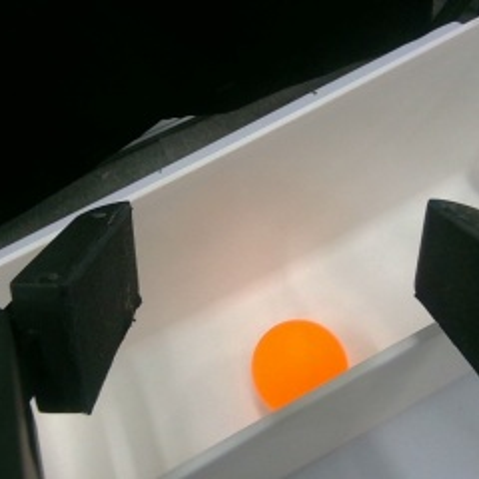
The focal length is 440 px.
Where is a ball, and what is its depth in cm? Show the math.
Pixel: (300, 364)
Edge pixels: (253, 380), (331, 336)
Apparent size = sqrt((331 - 253)**2 + (380 - 336)**2) = 90 px
True size ~ 4.3 cm
Distance from the camera = focal length * true size / apparent size = 440 * 4.3 / 90 = 21.0 cm
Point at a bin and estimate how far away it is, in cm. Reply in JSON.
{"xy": [384, 190], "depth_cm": 22.3}
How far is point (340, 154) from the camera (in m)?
0.192
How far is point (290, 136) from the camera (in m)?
0.173
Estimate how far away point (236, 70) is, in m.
1.071
